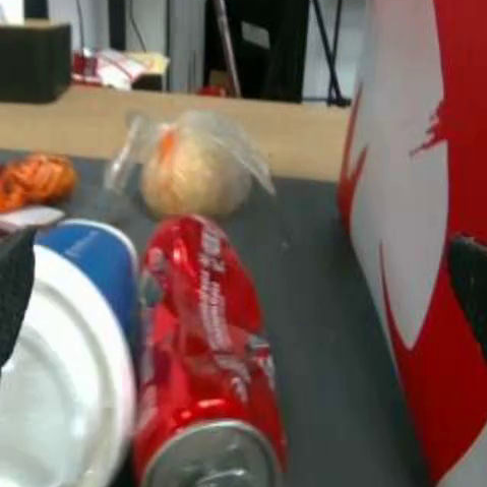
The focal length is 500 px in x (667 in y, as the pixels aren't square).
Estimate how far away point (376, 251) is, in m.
0.274
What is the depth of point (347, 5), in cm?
254.5
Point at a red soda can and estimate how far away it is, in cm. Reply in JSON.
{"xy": [210, 442], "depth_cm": 17.2}
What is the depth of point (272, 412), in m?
0.189
